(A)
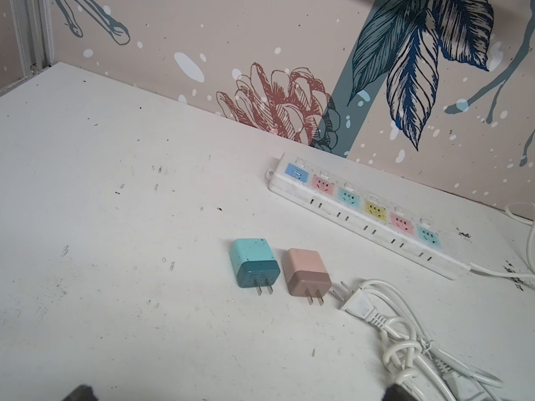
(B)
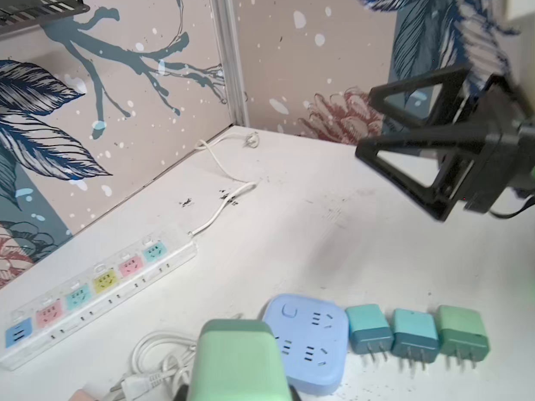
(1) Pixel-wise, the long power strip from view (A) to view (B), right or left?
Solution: left
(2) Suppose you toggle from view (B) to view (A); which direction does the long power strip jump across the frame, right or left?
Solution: right
